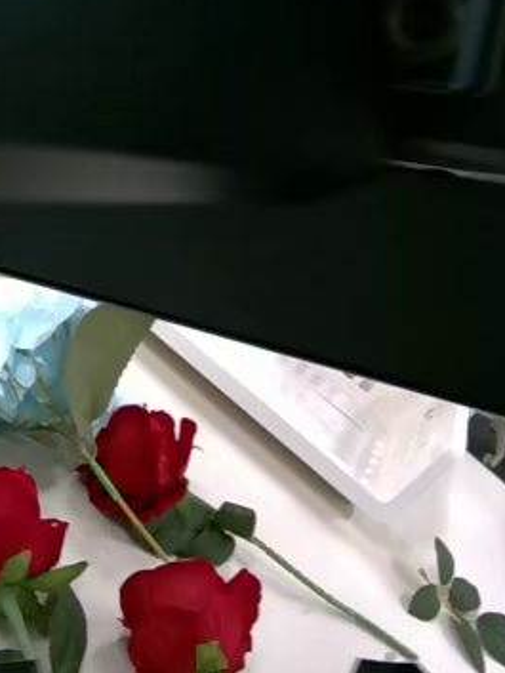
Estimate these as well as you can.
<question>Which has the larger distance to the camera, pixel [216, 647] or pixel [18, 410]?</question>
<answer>pixel [18, 410]</answer>
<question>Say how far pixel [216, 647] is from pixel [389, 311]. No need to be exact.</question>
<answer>37 cm</answer>
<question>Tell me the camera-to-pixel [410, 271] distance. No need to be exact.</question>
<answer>6 cm</answer>
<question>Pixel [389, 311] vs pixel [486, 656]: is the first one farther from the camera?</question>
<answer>no</answer>
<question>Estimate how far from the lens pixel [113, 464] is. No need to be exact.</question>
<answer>51 cm</answer>
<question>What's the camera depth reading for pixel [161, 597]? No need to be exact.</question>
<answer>41 cm</answer>
